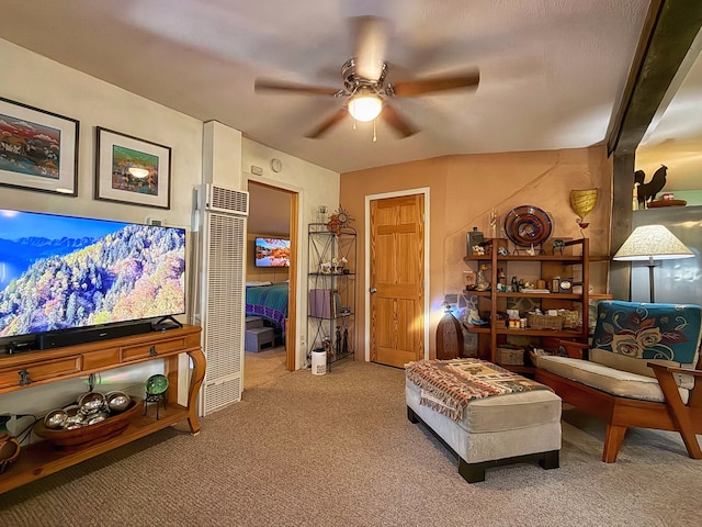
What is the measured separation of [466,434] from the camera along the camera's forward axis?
198 cm

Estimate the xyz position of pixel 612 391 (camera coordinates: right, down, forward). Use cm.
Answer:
(169, 82, 223)

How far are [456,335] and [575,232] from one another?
1608mm

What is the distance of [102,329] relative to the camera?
2107 mm

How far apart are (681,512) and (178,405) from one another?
306cm

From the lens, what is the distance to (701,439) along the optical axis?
8.15ft

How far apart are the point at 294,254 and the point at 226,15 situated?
2598mm

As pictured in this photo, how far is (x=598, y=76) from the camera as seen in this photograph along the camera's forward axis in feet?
7.32

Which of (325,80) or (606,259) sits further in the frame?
(606,259)

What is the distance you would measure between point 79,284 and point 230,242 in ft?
3.87

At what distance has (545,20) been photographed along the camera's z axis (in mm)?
1741

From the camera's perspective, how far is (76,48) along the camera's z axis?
2.04m

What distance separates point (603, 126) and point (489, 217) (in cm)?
125

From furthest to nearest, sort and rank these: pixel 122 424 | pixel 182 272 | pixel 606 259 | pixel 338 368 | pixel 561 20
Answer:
pixel 338 368 > pixel 606 259 > pixel 182 272 > pixel 122 424 > pixel 561 20

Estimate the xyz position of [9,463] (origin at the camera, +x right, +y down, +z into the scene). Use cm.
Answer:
(-172, 101, 174)

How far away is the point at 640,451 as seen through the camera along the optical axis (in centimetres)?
232

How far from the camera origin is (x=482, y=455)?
6.44 feet

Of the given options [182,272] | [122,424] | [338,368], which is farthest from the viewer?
[338,368]

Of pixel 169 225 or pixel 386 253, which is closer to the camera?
pixel 169 225

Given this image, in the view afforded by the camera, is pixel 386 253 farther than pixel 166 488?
Yes

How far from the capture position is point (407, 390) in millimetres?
2764

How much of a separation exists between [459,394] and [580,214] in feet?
8.41

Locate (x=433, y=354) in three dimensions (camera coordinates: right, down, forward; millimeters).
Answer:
(963, 1052, 4027)
